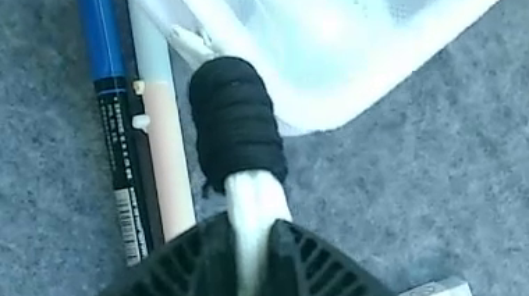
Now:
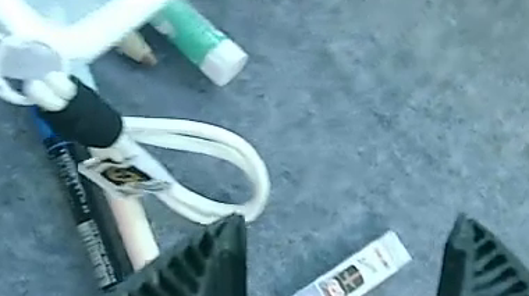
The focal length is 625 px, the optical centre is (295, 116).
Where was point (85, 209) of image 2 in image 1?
[128, 173]
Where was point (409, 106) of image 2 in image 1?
[522, 133]
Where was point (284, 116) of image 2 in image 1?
[374, 112]
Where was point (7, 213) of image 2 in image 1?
[35, 153]
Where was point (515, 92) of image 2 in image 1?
out of view
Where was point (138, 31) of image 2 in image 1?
out of view
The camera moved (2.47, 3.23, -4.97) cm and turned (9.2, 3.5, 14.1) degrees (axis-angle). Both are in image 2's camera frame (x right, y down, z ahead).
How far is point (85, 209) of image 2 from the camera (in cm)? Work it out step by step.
In image 1: (128, 173)
Lens distortion: small
With the camera's turn undone = (128, 173) rotated by (-9.2, -3.5, -14.1) degrees = (113, 324)
Parallax in y = 324 − 209 = 115 px
Pixels from centre = 324 − 116 = 208 px
Depth = (focal length × move down − pixels from centre × move ahead) / parallax = (625 × 3.23 − 208 × (-4.97)) / 115 = (2018.75 − (-1033.76)) / 115 = 3052.51 / 115 = 26.5 cm
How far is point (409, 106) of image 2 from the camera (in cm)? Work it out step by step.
In image 1: (522, 133)
Lens distortion: small
With the camera's turn undone = (522, 133) rotated by (-9.2, -3.5, -14.1) degrees = (492, 181)
Parallax in x = 492 − 409 = 83 px
Pixels from centre = 492 − 295 = 197 px
Depth = (focal length × move right − pixels from centre × move ahead) / parallax = (625 × 2.47 − 197 × (-4.97)) / 83 = (1543.75 − (-979.09)) / 83 = 2522.84 / 83 = 30.4 cm
